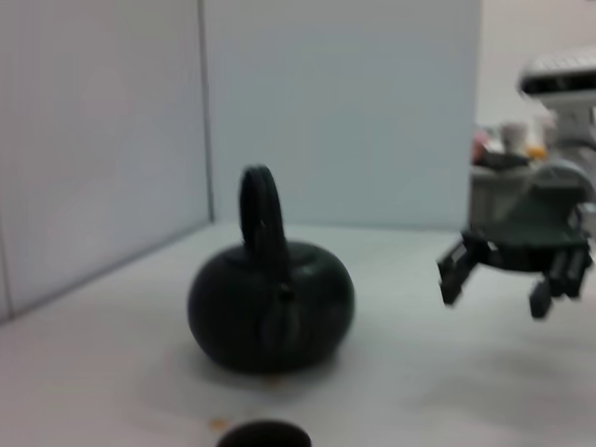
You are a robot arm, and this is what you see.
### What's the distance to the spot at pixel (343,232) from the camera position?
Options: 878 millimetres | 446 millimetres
878 millimetres

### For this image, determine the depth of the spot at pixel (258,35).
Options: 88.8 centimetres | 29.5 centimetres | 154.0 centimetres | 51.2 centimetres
88.8 centimetres

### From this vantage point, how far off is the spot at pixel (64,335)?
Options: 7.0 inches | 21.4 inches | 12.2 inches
21.4 inches

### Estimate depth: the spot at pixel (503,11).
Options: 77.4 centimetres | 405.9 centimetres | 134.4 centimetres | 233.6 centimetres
233.6 centimetres

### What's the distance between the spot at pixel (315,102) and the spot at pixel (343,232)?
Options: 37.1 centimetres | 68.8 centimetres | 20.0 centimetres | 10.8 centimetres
20.0 centimetres

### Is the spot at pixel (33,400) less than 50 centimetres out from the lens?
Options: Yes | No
Yes

